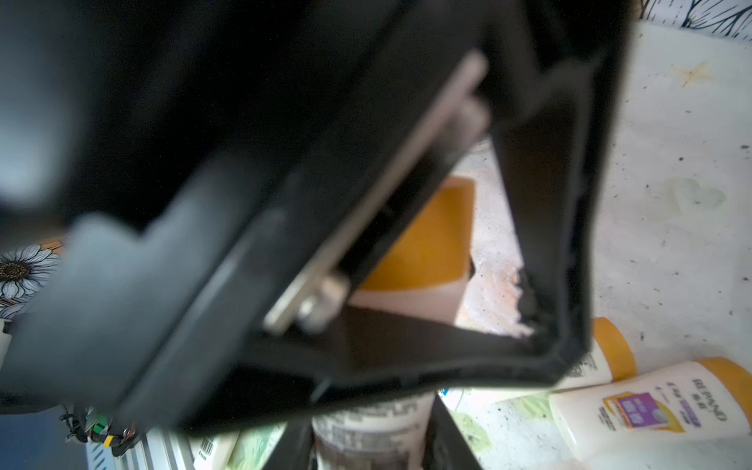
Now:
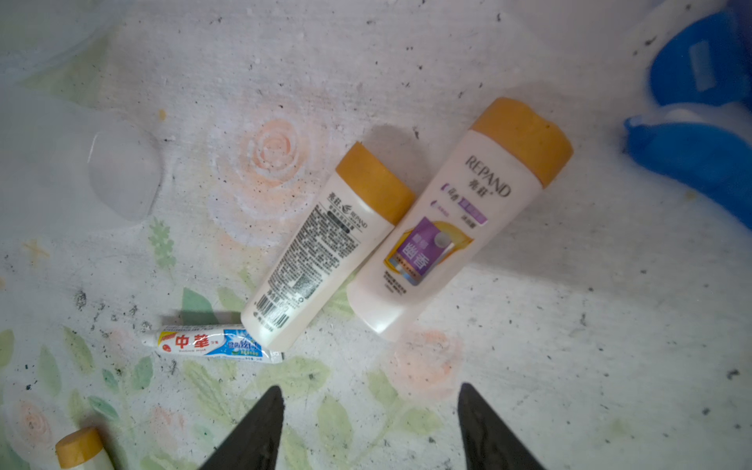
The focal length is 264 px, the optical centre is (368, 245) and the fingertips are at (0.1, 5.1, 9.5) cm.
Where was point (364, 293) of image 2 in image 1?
[573, 410]
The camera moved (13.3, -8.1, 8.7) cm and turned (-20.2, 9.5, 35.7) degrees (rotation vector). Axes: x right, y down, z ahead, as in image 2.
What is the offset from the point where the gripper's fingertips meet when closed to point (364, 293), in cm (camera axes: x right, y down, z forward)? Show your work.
Same point in image 1: (573, 410)
Lens distortion: small
Without the rotation = (573, 410) rotated by (20.2, -9.5, -35.7) degrees = (523, 187)
Disparity in x = 523 - 364 = 159 px
Pixels from centre = 523 - 368 = 155 px
Depth = (focal length * move right - pixels from centre * move ahead) / disparity = (264 * 13.3 - 155 * 8.7) / 159 = (3511.2 - 1348.5) / 159 = 2162.7 / 159 = 13.6 cm
Right of the camera ~ -0.2 cm
Down from the camera ~ 2.3 cm
Offset = (right, down, depth) - fingertips = (-0.2, 2.3, 13.6) - (0.1, 5.1, 9.5) = (-0.3, -2.8, 4.1) cm
If I closed now, would that point be between the fingertips? no
